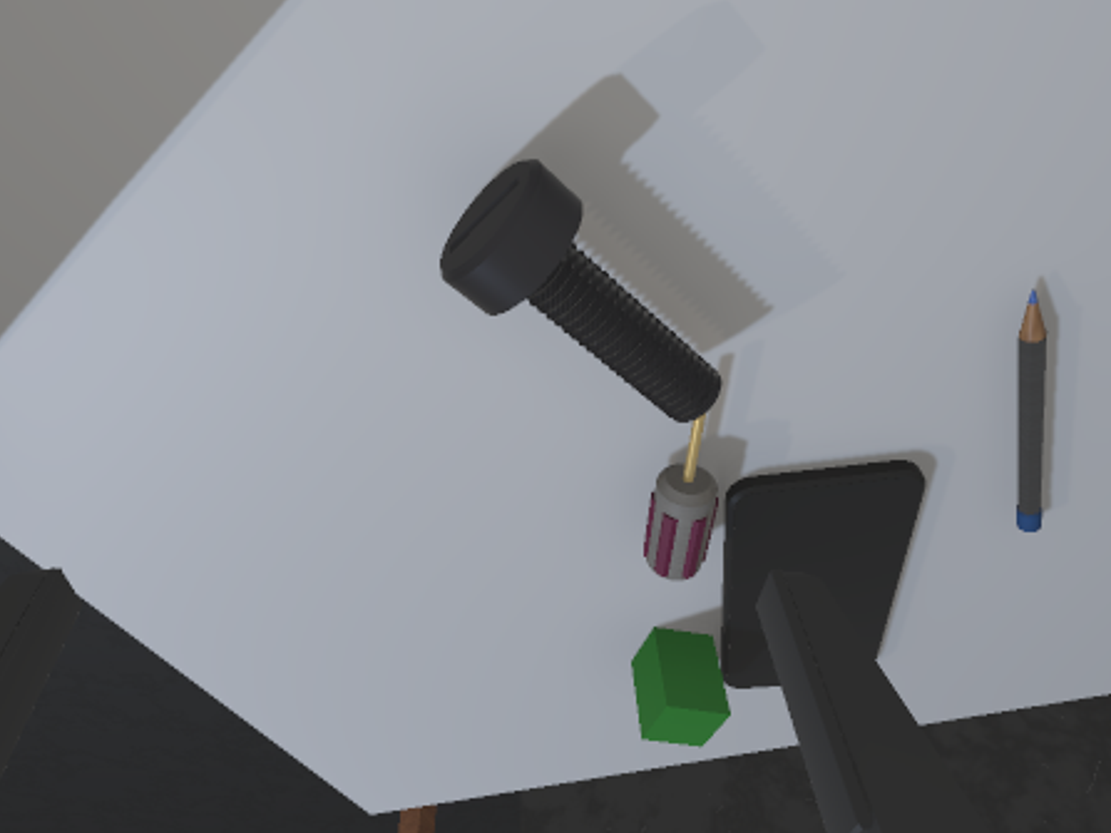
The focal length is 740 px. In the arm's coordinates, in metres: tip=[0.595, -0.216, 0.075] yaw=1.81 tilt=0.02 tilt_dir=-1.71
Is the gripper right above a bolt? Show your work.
Bolt: at (572, 292)
Where the gripper would land: (462, 197)
Offset right in the image ≈ 0.030 m
Offset up in the image ≈ -0.013 m
Image right, in the arm's axes = (cos(yaw), sin(yaw)) = (cos(1.81), sin(1.81)) = (-0.237, 0.972)
Image up, in the arm's axes = (-sin(yaw), cos(yaw)) = (-0.972, -0.237)
Move = offset right × image right + offset up × image up = 0.030 × (-0.237, 0.972) + (-0.013) × (-0.972, -0.237) = (0.006, 0.032) m
Goal = tip + move = (0.595, -0.216) + (0.006, 0.032) = (0.601, -0.184) m
Distance to move = √(0.006² + 0.032²) = 0.033 m
Lined up (within 0.02 m)? 0.033 ≥ 0.02, so no
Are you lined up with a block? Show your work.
Block: at (679, 687)
Where the gripper would land: (462, 197)
Offset right in the image ≈ 0.091 m
Offset up in the image ≈ -0.208 m
Image right, in the arm's axes = (cos(yaw), sin(yaw)) = (cos(1.81), sin(1.81)) = (-0.237, 0.972)
Image up, in the arm's axes = (-sin(yaw), cos(yaw)) = (-0.972, -0.237)
Move = offset right × image right + offset up × image up = 0.091 × (-0.237, 0.972) + (-0.208) × (-0.972, -0.237) = (0.181, 0.138) m
Goal = tip + move = (0.595, -0.216) + (0.181, 0.138) = (0.776, -0.078) m
Distance to move = √(0.181² + 0.138²) = 0.228 m
Lined up (within 0.02 m)? 0.228 ≥ 0.02, so no
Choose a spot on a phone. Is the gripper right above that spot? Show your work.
Phone: at (818, 538)
Where the gripper would land: (462, 197)
Offset right in the image ≈ 0.135 m
Offset up in the image ≈ -0.132 m
Image right, in the arm's axes = (cos(yaw), sin(yaw)) = (cos(1.81), sin(1.81)) = (-0.237, 0.972)
Image up, in the arm's axes = (-sin(yaw), cos(yaw)) = (-0.972, -0.237)
Move = offset right × image right + offset up × image up = 0.135 × (-0.237, 0.972) + (-0.132) × (-0.972, -0.237) = (0.096, 0.163) m
Goal = tip + move = (0.595, -0.216) + (0.096, 0.163) = (0.691, -0.053) m
Distance to move = √(0.096² + 0.163²) = 0.189 m
Lined up (within 0.02 m)? 0.189 ≥ 0.02, so no
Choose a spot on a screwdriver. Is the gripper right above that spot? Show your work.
Screwdriver: at (682, 515)
Where the gripper would land: (462, 197)
Offset right in the image ≈ 0.075 m
Offset up in the image ≈ -0.106 m
Image right, in the arm's axes = (cos(yaw), sin(yaw)) = (cos(1.81), sin(1.81)) = (-0.237, 0.972)
Image up, in the arm's axes = (-sin(yaw), cos(yaw)) = (-0.972, -0.237)
Move = offset right × image right + offset up × image up = 0.075 × (-0.237, 0.972) + (-0.106) × (-0.972, -0.237) = (0.085, 0.098) m
Goal = tip + move = (0.595, -0.216) + (0.085, 0.098) = (0.680, -0.118) m
Distance to move = √(0.085² + 0.098²) = 0.130 m
Lined up (within 0.02 m)? 0.130 ≥ 0.02, so no
